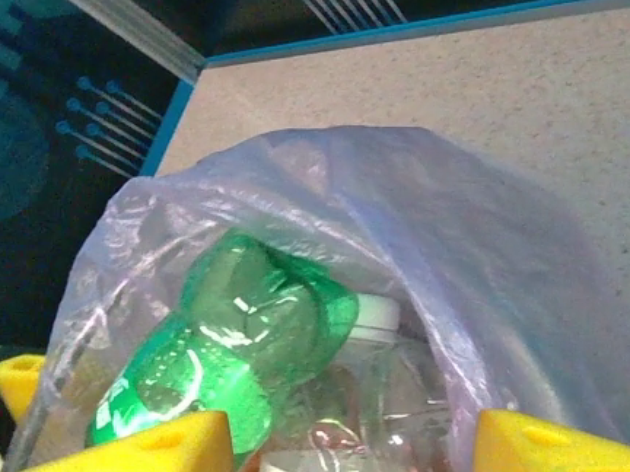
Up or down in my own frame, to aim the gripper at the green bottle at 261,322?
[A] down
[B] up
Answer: A
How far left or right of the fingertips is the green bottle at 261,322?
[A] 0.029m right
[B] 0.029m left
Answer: B
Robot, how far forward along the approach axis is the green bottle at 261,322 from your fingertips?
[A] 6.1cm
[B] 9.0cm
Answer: B
